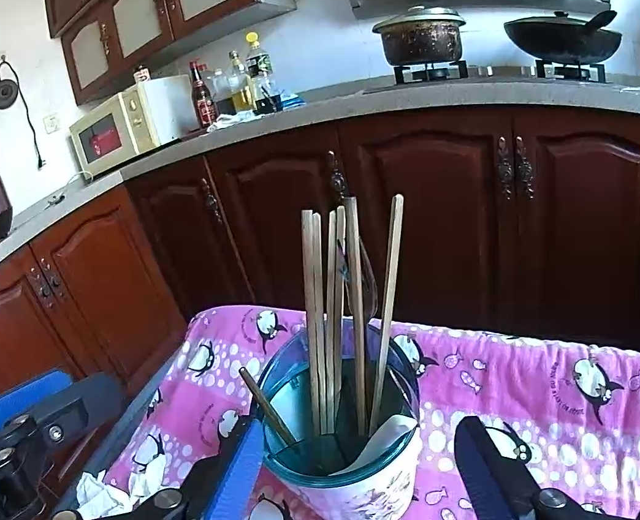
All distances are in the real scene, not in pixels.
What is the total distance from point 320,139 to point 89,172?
1190 mm

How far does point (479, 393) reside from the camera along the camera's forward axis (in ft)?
1.056

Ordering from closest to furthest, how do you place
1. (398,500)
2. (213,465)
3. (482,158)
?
(213,465)
(398,500)
(482,158)

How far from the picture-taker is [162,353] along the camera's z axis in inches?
52.58

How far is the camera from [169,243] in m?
1.255

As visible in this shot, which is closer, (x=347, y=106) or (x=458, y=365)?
(x=458, y=365)

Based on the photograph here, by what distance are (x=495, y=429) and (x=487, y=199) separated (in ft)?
2.054

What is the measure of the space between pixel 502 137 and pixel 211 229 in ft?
2.802

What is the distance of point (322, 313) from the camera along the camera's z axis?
27.7cm

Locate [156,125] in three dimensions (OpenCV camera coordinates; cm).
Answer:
(-62.8, -53.6, 129.9)

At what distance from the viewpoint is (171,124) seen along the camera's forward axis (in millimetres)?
1369

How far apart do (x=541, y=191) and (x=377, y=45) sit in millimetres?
833

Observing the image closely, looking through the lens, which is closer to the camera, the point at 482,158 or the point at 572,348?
the point at 572,348

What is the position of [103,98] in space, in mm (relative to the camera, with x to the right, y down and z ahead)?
(-1071, -847, 1544)

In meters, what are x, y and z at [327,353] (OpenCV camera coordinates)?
(0.005, 0.070, 0.277)

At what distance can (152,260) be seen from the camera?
130.1cm

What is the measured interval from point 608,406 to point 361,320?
0.246 metres

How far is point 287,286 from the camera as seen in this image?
1158mm

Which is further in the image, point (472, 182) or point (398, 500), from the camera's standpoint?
point (472, 182)

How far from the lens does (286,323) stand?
1.529 feet

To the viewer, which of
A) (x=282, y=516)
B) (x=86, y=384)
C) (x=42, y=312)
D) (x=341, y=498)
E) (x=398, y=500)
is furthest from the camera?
(x=42, y=312)

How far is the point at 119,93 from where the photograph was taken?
1.222 metres

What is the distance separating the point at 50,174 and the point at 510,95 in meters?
1.716
